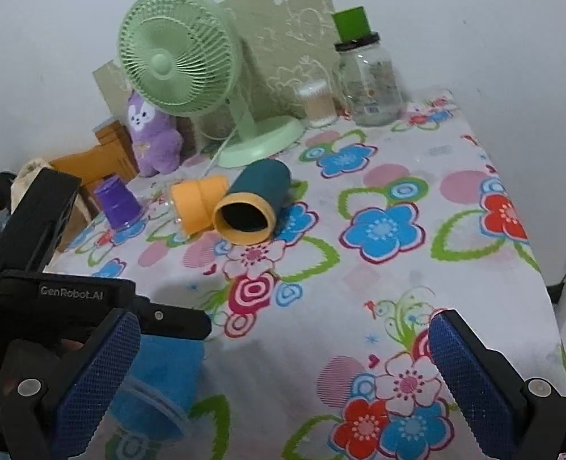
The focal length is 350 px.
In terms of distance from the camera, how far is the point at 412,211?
1.050ft

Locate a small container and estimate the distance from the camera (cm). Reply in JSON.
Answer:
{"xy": [317, 102], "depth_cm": 58.4}

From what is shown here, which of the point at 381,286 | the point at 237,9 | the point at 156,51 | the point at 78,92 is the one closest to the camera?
the point at 381,286

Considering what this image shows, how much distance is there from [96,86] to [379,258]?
811 mm

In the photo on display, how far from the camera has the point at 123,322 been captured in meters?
0.10

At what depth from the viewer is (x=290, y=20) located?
569mm

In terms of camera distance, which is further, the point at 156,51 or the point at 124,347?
the point at 156,51

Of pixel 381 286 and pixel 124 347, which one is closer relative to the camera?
pixel 124 347

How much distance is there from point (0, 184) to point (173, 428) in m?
1.21

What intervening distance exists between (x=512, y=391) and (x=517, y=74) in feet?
2.22

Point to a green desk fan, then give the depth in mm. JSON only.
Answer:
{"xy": [184, 68], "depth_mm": 456}

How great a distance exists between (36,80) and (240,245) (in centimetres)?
88.1

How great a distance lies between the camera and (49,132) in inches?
33.71

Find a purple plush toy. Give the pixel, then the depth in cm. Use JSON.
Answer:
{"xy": [152, 134], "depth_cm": 67.9}

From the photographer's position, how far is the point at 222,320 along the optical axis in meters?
0.29

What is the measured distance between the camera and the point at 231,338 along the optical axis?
10.77 inches

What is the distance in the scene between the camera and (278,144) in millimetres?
577

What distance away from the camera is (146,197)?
0.64 metres

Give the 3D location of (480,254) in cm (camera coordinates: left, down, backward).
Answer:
(-15.5, 2.1, -24.3)

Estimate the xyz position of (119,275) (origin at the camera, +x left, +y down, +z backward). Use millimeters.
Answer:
(221, 64, -436)

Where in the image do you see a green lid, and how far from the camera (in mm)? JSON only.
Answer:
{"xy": [351, 24], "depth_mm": 440}

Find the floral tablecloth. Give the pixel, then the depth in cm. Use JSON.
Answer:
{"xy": [398, 256], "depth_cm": 27.9}
